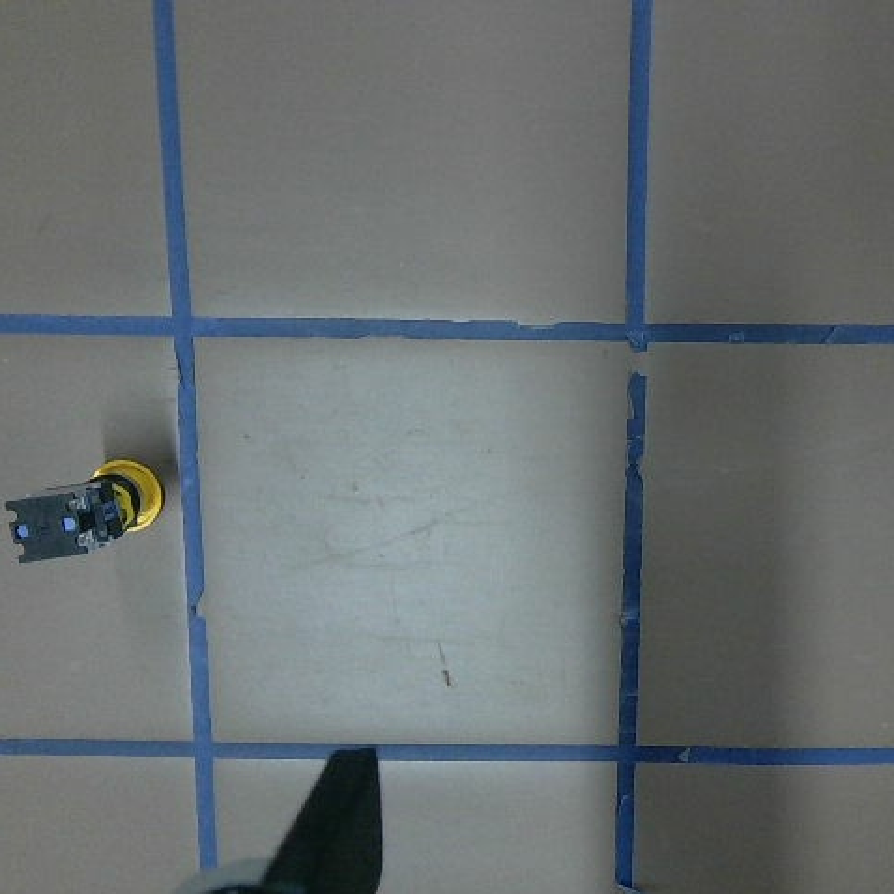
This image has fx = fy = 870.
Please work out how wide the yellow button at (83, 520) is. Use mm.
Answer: ~32 mm
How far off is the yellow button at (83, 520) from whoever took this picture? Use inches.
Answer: ~15.7 in
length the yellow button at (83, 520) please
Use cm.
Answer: ~8.1 cm
